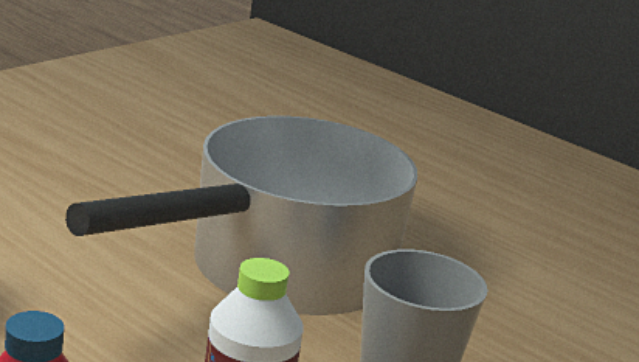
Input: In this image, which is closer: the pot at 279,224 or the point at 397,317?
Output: point at 397,317
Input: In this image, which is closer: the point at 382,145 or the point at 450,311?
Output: point at 450,311
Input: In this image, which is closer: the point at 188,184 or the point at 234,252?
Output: point at 234,252
